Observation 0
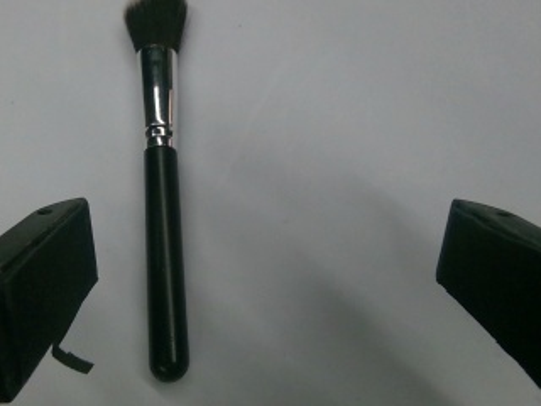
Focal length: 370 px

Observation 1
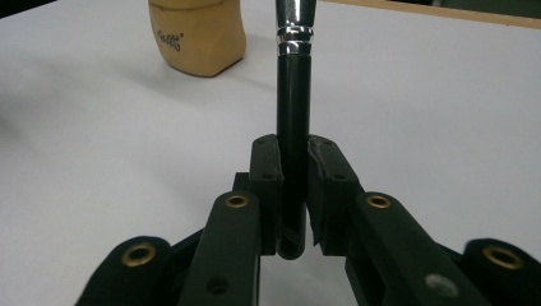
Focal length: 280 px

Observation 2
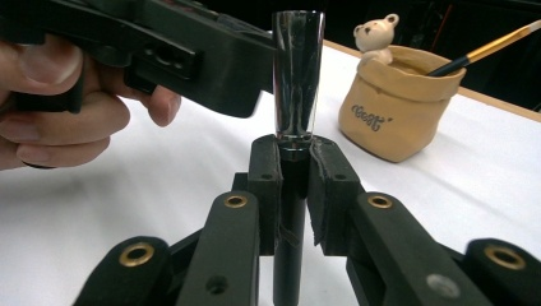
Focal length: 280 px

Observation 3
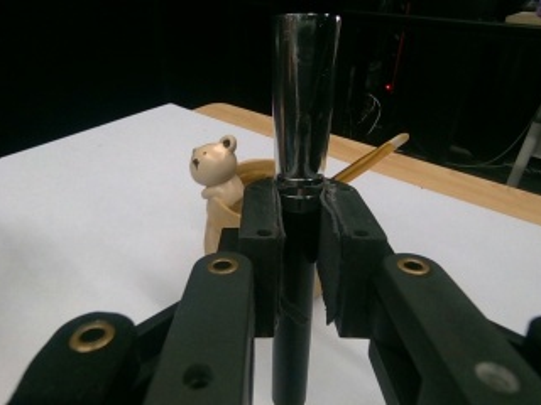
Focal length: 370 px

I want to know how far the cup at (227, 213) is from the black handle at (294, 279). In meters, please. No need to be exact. 0.10
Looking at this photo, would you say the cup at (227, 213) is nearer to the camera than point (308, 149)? no
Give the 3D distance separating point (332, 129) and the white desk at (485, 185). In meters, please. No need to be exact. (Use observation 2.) 0.13
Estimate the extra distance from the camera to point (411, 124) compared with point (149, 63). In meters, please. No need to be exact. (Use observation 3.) 0.48
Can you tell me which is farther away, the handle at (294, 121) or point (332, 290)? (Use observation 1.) point (332, 290)
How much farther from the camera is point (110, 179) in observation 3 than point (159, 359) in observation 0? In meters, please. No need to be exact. 0.28
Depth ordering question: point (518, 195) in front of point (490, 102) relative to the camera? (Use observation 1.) yes
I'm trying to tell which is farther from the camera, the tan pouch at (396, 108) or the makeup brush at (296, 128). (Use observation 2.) tan pouch
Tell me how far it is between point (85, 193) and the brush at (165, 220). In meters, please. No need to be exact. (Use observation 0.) 0.04
